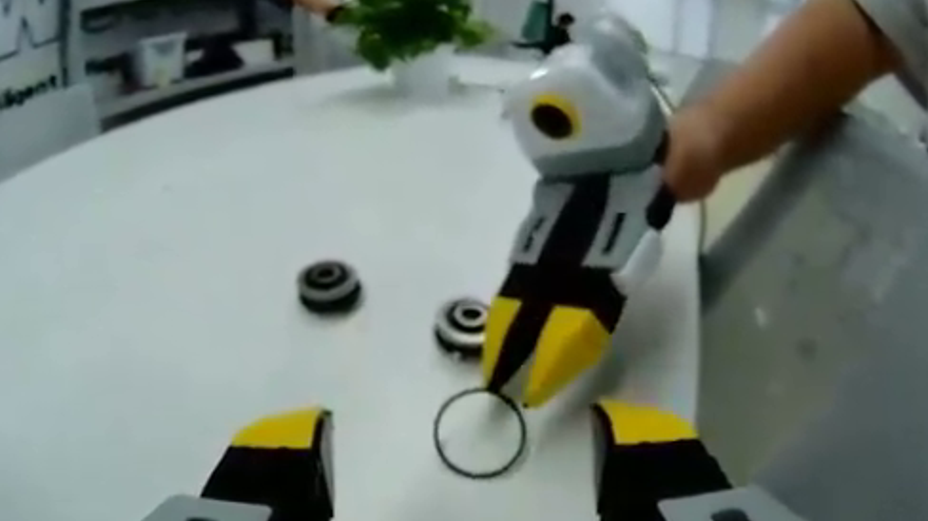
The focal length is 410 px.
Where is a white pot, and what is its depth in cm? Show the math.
Position in the image: (421, 78)
Opposite edges: (392, 73), (451, 73)
Size in the image = 451 - 392 = 59 px
True size ≈ 13.8 cm
Depth = focal length * true size / size in the image = 410 * 13.8 / 59 = 95.9 cm
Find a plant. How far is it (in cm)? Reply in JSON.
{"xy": [400, 21], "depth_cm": 79.2}
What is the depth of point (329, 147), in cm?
56.2
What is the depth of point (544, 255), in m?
0.211
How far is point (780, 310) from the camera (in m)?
0.228
